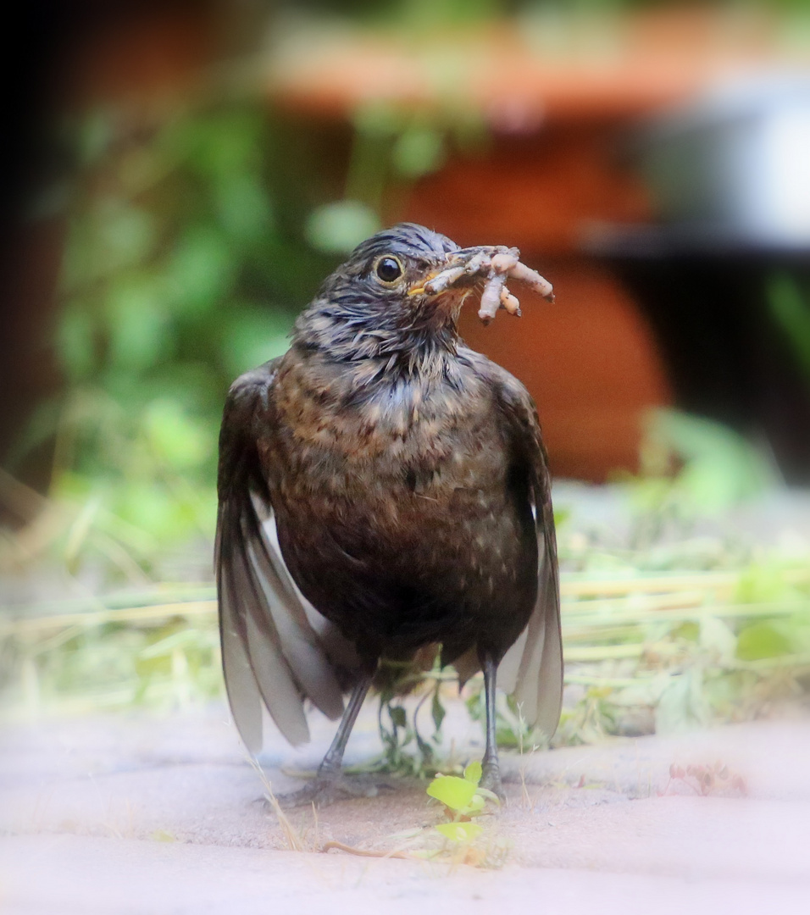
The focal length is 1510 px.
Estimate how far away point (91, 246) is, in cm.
54.7
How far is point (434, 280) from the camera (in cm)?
40.9
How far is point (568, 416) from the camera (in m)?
0.454
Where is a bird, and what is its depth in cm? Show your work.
Location: (385, 511)
Edge pixels: (348, 794), (394, 227)
Size in pixels = sqrt((394 - 348)^2 + (794 - 227)^2) = 569 px
Actual size ≈ 16.5 cm
Distance from the camera = focal length * actual size / size in pixels = 1510 * 16.5 / 569 = 43.8 cm
